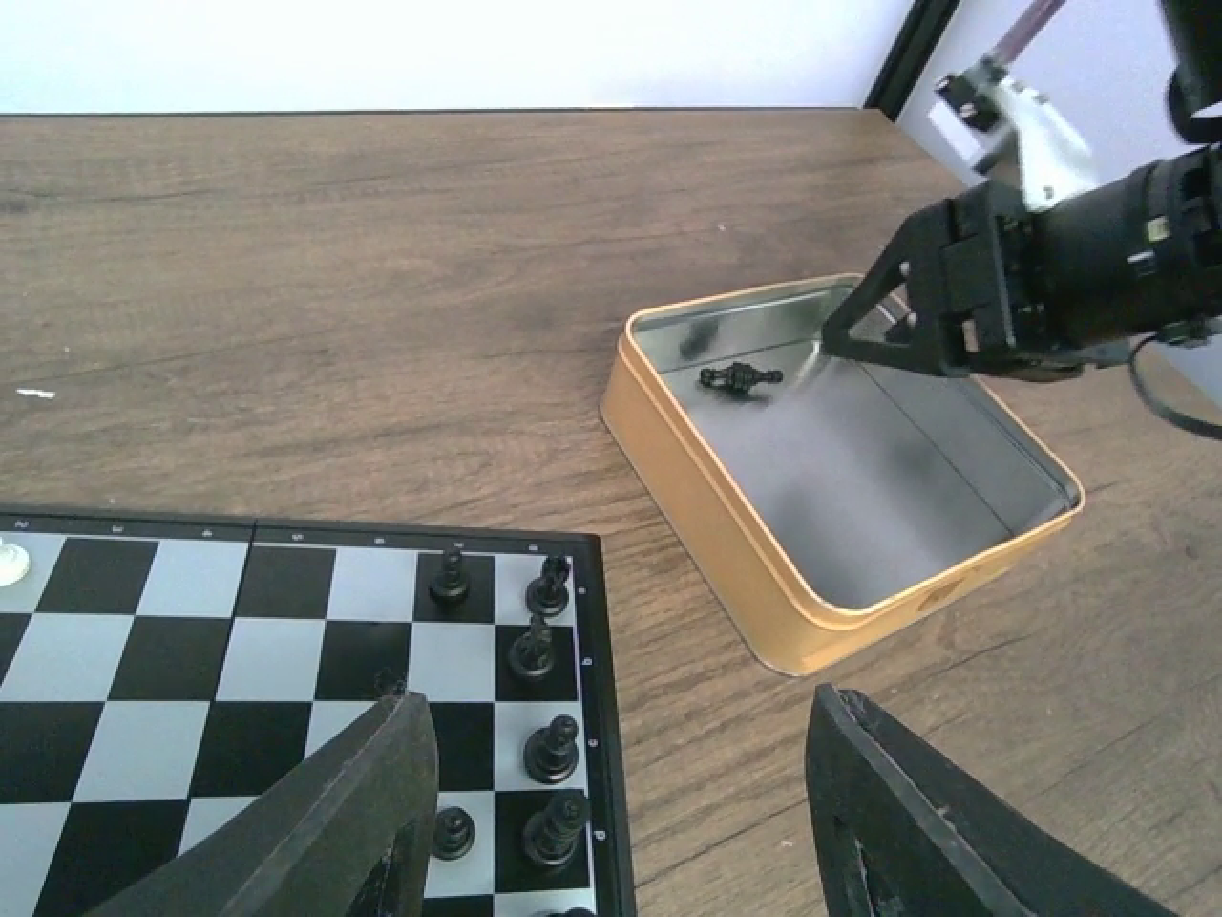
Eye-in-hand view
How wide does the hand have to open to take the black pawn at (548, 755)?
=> 1.9 cm
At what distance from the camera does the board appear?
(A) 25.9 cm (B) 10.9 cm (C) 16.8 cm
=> A
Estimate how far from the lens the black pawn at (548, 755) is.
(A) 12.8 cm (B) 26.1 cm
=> B
